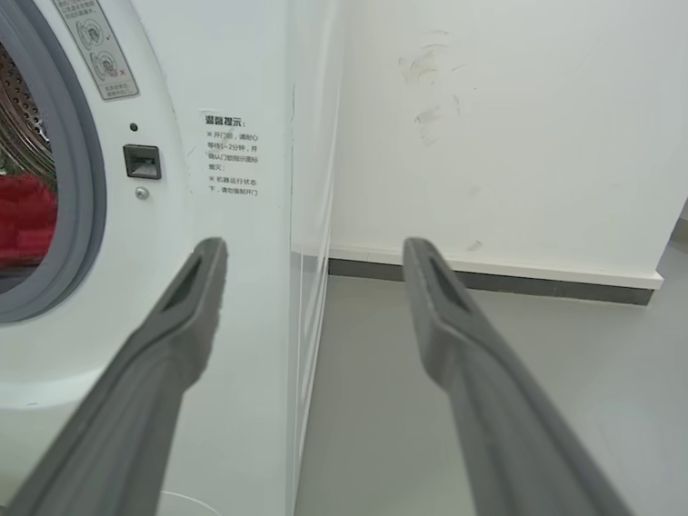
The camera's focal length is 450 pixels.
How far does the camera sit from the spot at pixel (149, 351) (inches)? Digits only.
3.0
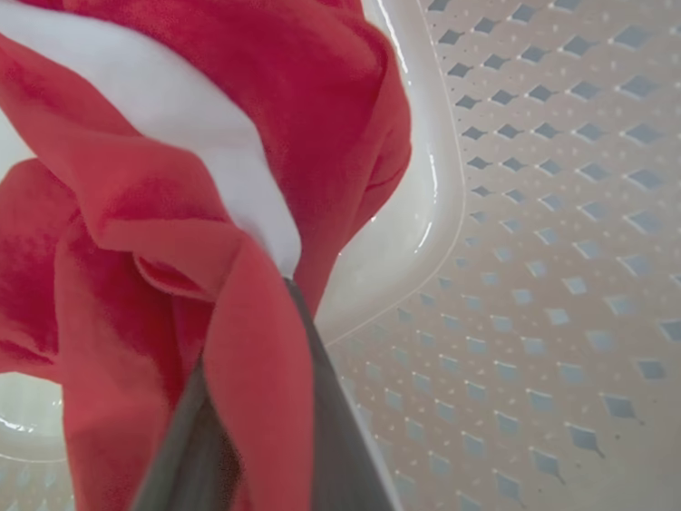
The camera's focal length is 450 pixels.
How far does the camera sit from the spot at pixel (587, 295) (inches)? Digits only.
6.8
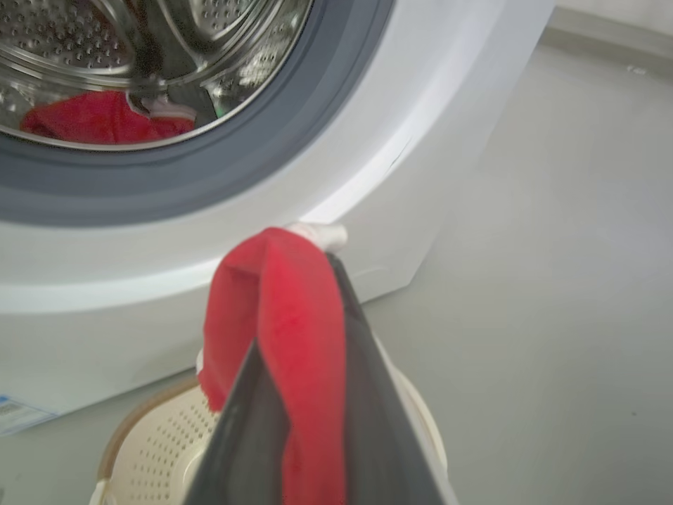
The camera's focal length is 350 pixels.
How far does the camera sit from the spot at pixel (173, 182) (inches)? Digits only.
10.5
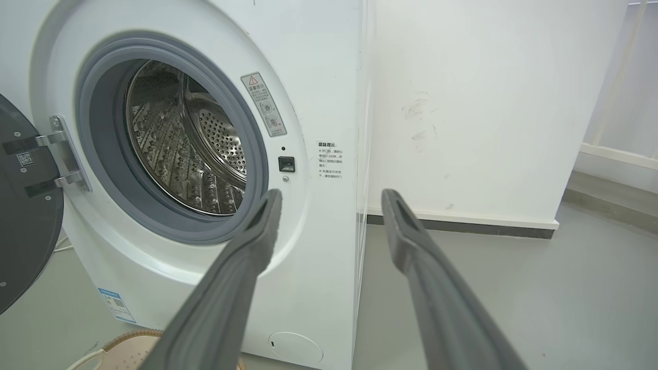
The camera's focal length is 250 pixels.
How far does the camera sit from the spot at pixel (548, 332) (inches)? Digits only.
23.4
